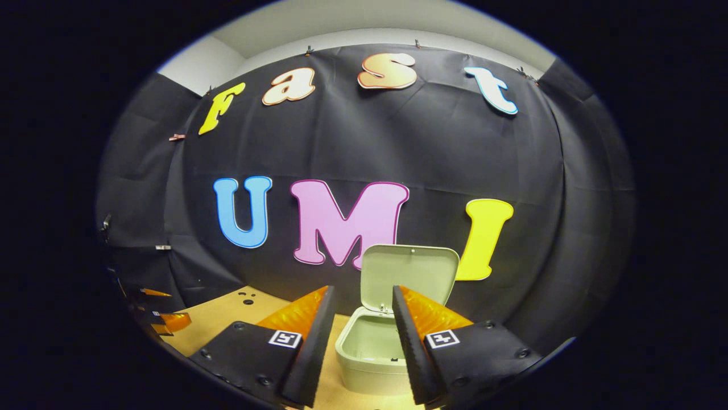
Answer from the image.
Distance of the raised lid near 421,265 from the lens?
31.5 centimeters, roughly.
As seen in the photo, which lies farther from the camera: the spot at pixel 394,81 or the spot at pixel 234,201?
That would be the spot at pixel 234,201.
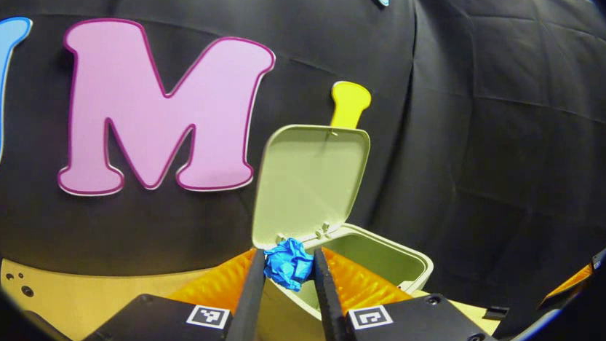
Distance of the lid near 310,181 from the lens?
31.8 centimeters, roughly.
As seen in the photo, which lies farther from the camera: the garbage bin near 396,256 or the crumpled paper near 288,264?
That would be the garbage bin.
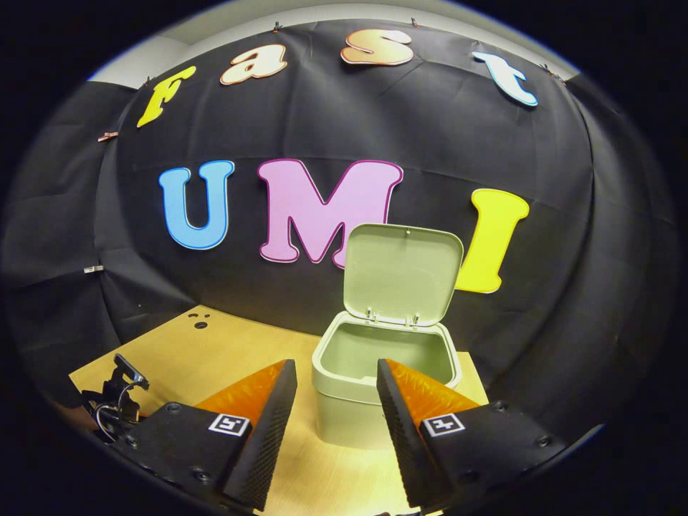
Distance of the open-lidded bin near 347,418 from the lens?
25.8 centimeters, roughly.
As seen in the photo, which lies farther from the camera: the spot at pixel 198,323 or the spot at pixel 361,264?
That would be the spot at pixel 198,323.
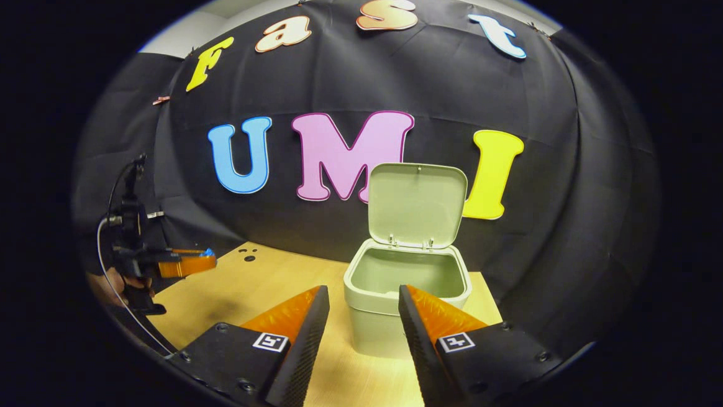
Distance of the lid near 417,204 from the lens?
37.5 centimeters, roughly.
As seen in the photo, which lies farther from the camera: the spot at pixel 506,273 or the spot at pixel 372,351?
That would be the spot at pixel 506,273.
